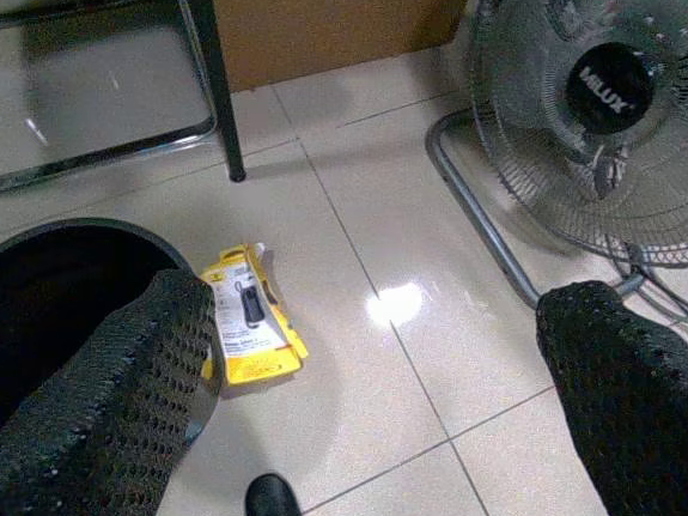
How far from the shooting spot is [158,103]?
0.850 m

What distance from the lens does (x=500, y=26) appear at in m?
0.635

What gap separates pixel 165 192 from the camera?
78.4 cm

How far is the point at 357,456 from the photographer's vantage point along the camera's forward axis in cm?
64.9

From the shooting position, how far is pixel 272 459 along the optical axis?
63.8cm

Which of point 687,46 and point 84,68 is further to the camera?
point 84,68

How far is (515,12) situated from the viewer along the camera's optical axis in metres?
0.613

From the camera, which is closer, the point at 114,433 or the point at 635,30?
the point at 114,433

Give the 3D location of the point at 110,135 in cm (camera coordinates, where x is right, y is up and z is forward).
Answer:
(-39.5, 20.7, 81.6)

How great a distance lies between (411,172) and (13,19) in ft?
2.574

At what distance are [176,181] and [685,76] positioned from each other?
2.303 feet

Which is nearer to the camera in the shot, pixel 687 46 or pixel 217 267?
pixel 687 46

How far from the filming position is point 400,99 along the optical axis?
0.898 metres

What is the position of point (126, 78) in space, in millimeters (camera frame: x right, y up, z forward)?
(-391, 322, 865)

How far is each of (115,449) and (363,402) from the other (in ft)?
2.113

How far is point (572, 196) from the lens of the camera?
0.733 metres

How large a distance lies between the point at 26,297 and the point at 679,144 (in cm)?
72.2

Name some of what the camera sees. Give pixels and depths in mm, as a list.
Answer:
- flat yellow package [249,325]: 689 mm
